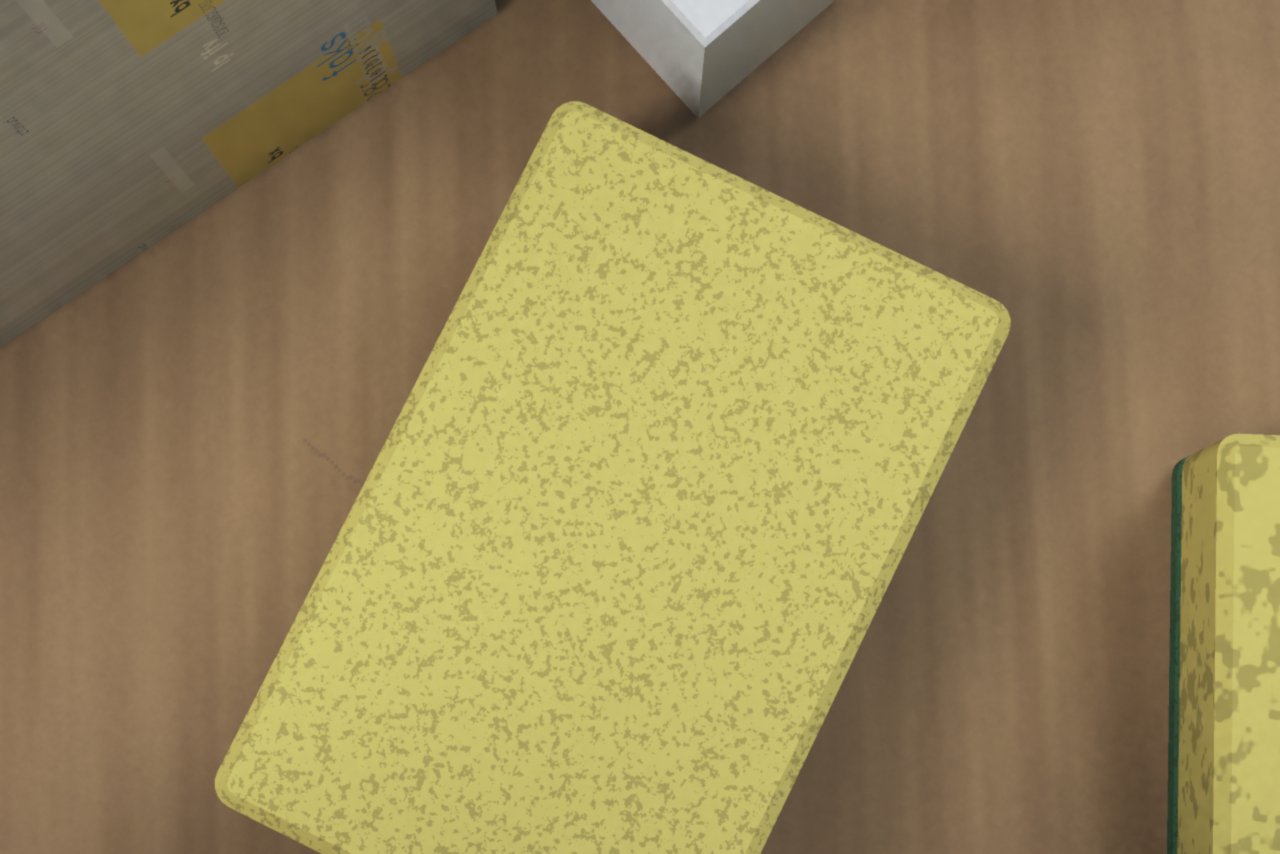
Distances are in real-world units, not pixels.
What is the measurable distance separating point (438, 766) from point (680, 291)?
0.073 metres

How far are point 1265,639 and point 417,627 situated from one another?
11.8 cm

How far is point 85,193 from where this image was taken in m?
0.321

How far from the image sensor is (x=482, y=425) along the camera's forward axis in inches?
12.50

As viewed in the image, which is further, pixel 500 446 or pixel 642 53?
pixel 642 53

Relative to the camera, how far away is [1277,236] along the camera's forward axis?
14.22 inches

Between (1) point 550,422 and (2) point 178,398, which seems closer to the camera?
(1) point 550,422

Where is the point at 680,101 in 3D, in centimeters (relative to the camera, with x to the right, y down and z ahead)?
(0.6, -5.1, 36.4)

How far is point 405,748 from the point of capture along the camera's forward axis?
312 millimetres

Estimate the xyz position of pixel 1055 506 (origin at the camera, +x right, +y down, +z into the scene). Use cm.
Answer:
(6.4, 1.2, 35.6)

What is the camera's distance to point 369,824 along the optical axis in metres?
0.311

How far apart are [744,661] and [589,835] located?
3.1 cm

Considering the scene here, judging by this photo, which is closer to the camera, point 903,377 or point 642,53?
point 903,377

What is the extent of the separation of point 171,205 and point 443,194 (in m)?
0.042

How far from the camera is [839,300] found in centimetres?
32.0

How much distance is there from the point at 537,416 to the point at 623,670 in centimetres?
3.7

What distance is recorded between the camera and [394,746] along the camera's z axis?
31.2cm

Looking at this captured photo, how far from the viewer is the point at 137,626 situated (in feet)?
1.160

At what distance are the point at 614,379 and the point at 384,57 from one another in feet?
0.224

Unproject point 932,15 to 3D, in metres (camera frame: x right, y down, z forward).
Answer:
(0.046, -0.065, 0.366)

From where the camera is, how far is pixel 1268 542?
324 millimetres
